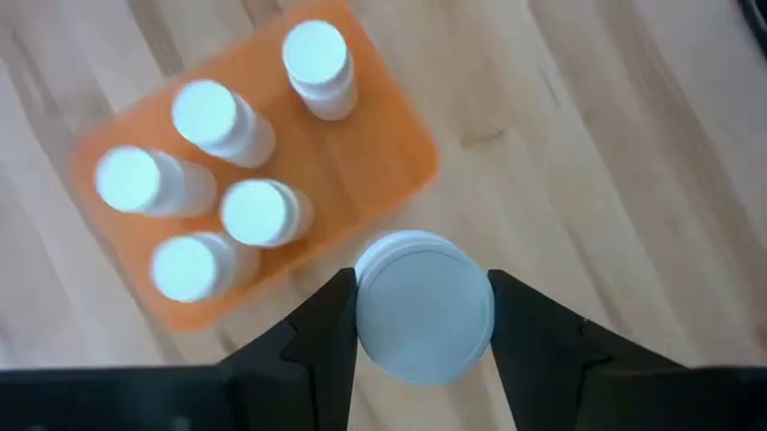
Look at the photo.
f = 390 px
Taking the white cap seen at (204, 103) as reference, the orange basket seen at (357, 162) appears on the right side in the photo.
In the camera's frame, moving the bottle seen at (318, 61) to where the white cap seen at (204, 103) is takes 6.3 cm to the left, 2.3 cm down and 0.1 cm back.
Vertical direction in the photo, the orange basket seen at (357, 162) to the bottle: up.
